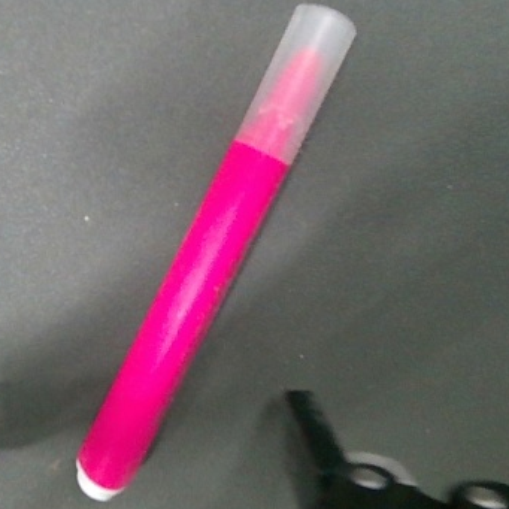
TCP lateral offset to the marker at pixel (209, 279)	1.9 centimeters to the right
